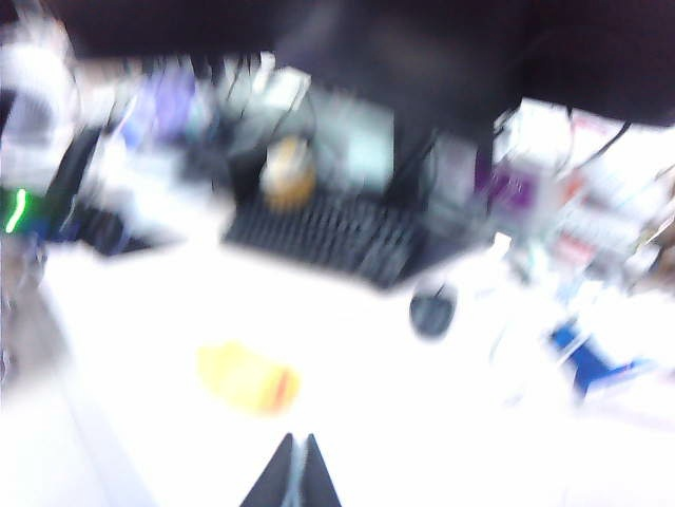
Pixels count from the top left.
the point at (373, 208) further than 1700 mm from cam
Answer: no
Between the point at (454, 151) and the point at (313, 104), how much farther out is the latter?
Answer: about 287 mm
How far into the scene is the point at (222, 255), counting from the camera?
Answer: about 850 mm
